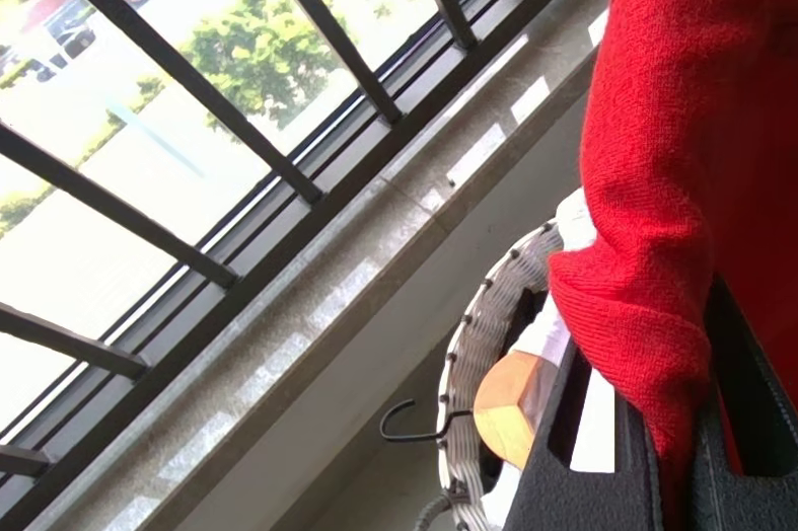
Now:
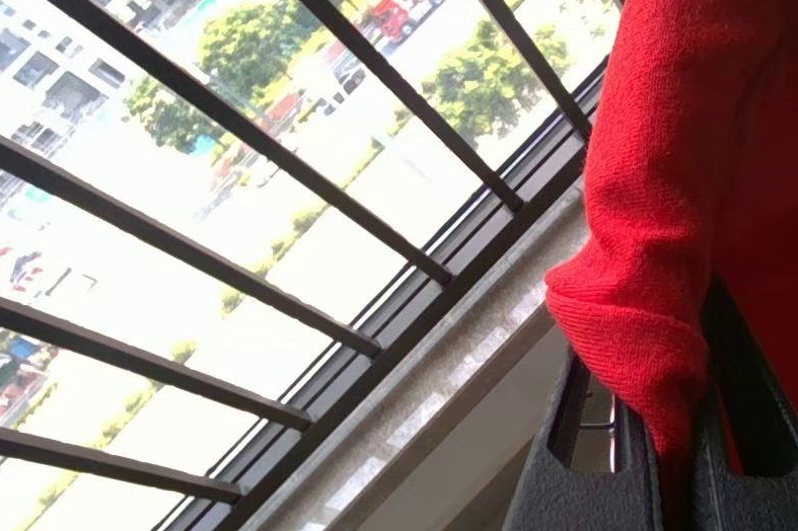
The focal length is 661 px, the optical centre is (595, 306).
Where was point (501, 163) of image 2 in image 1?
[292, 147]
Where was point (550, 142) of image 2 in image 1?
[350, 126]
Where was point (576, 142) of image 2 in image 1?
[381, 127]
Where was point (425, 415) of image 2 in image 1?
[206, 443]
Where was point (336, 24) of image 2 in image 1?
out of view
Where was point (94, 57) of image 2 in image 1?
out of view
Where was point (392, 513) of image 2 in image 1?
out of view
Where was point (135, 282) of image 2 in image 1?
out of view
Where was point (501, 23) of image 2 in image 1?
out of view
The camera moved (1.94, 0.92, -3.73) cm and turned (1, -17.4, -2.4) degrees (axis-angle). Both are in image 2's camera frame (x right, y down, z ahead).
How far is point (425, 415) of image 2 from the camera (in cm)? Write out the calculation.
Same point in image 1: (206, 443)
Lens distortion: small
Without the rotation = (206, 443) rotated by (-1, 17.4, 2.4) degrees = (436, 428)
Disparity in y = 428 - 415 = 13 px
Pixels from centre = 428 - 306 = 122 px
Depth = (focal length × move down - pixels from centre × move ahead) / disparity = (661 × 0.92 - 122 × (-3.73)) / 13 = (608.12 - (-455.06)) / 13 = 1063.18 / 13 = 81.8 cm
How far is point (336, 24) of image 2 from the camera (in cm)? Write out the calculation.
Same point in image 1: out of view, so can't triangulate
Estimated depth ≈ 59.8 cm
